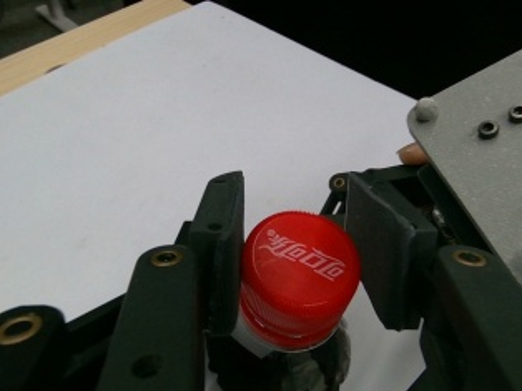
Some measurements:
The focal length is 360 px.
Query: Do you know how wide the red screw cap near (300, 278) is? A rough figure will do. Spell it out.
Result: Thirty-two millimetres
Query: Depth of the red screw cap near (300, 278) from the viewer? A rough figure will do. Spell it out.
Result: Ninety-nine millimetres
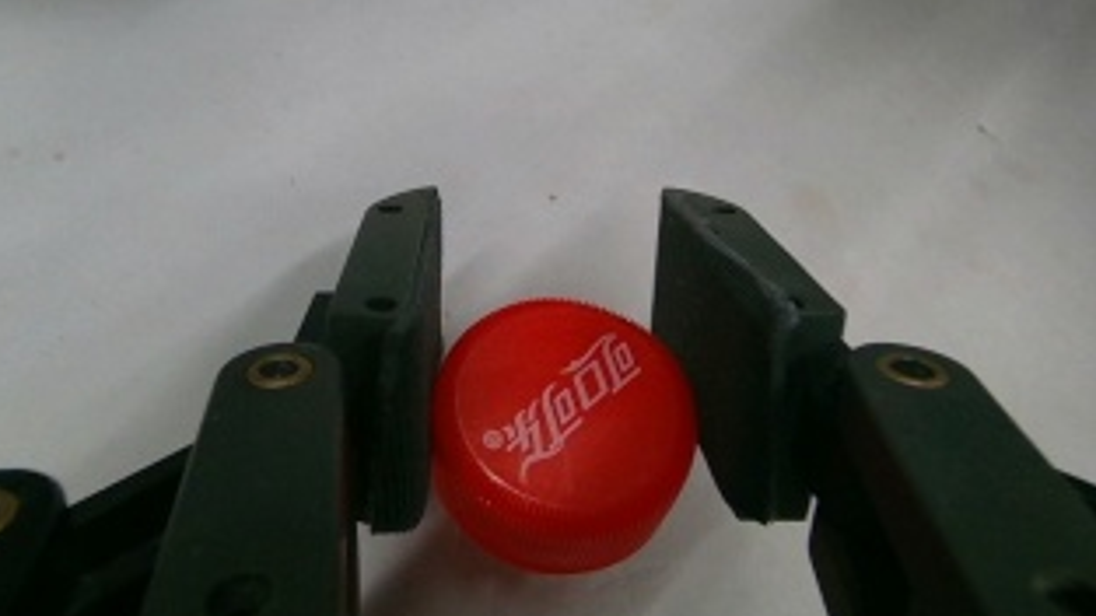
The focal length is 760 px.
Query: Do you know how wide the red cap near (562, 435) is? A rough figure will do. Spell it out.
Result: Twenty-nine millimetres
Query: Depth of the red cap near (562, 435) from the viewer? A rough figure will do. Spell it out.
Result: Eighty-four millimetres
